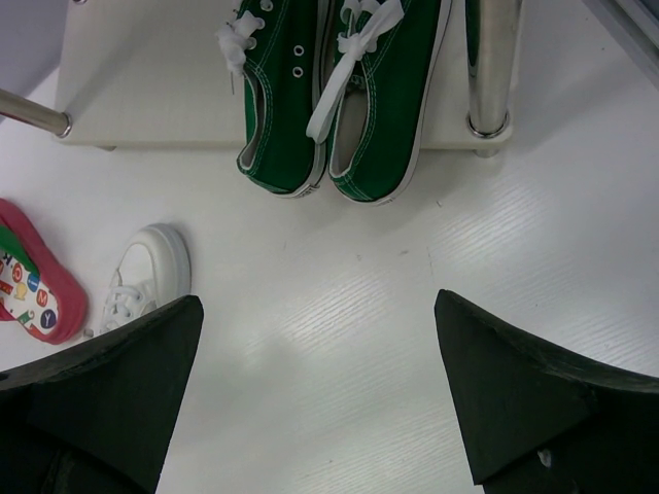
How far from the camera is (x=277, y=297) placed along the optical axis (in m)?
0.43

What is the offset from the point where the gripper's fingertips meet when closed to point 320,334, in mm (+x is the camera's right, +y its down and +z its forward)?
(-6, 67, 263)

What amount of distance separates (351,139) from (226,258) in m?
0.23

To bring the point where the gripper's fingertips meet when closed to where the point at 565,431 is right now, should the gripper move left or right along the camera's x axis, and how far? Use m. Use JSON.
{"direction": "right", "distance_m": 0.044}

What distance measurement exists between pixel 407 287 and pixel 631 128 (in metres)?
0.23

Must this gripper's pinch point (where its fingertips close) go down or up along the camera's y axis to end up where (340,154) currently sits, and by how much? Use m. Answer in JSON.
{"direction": "up", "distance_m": 0.088}

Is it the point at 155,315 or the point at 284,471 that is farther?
the point at 284,471

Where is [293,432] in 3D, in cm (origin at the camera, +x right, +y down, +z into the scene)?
(-3.8, 18.7, 41.4)

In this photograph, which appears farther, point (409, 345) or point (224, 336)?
point (224, 336)

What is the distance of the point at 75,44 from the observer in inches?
18.41

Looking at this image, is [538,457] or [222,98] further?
[222,98]

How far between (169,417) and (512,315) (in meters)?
0.31

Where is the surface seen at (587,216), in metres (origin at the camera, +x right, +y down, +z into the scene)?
(0.217, -0.028, 0.342)

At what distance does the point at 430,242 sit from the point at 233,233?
21.6 centimetres

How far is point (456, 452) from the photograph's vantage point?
1.187ft

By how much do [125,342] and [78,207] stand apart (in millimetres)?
532

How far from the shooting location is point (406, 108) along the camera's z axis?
29.7 cm

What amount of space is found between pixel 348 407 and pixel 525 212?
24.6cm

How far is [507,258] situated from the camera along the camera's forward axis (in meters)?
0.36

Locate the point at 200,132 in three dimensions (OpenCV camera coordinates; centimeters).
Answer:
(-13.0, -11.6, 40.1)

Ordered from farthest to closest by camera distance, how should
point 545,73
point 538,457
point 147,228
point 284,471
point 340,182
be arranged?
point 147,228
point 284,471
point 545,73
point 340,182
point 538,457

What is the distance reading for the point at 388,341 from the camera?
1.278 feet

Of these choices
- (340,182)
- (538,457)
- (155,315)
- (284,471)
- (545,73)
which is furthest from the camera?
(284,471)

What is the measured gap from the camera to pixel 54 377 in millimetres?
75

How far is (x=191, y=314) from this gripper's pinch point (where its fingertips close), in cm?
4.4

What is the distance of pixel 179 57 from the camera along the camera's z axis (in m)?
0.41

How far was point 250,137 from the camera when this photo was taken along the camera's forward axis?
0.32 m
